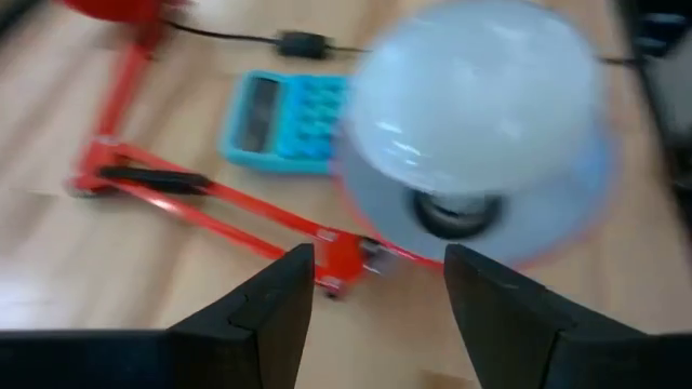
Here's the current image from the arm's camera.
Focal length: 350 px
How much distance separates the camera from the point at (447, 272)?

104 mm

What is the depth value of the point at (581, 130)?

127 mm

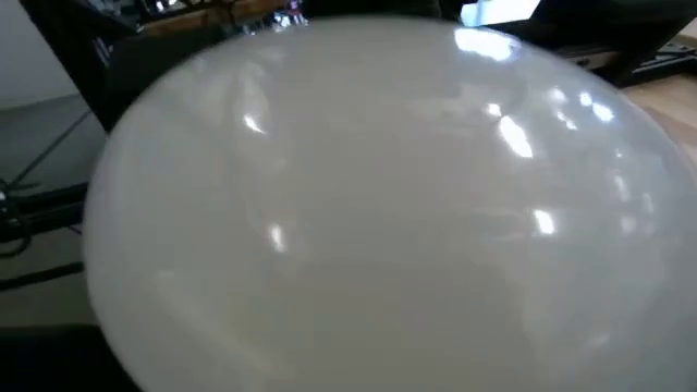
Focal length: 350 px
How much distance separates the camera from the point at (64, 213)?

519 mm

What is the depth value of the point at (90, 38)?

343 mm

